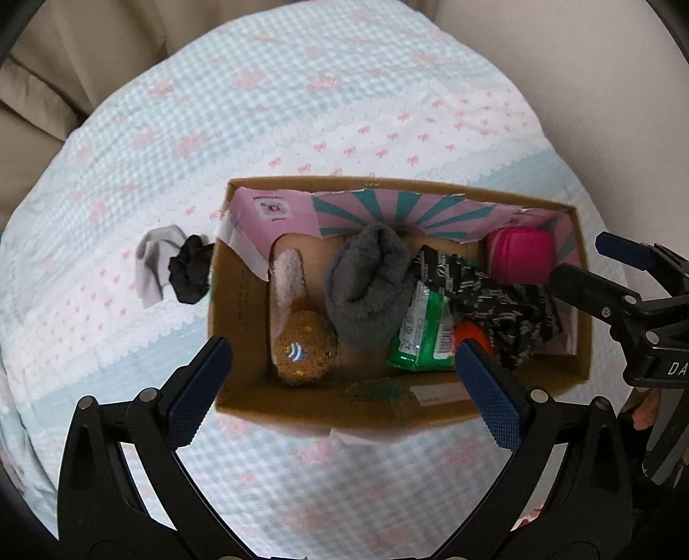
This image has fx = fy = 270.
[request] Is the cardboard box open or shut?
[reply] Open
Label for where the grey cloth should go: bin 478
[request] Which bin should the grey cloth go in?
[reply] Bin 478
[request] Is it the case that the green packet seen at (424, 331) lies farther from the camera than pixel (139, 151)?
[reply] nope
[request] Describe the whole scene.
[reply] An open cardboard box rests on a light blue and white cloth with pink bows and flowers. Inside are a fuzzy brown item, a grey fluffy cloth, a green packet, a black patterned fabric and a bright pink pouch. Grey and black fabric pieces lie to the left of the box, and black gripper parts frame the view.
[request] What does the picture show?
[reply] A cardboard box of assorted items sits on a pastel checked and floral cloth, with black gripper jaws in view.
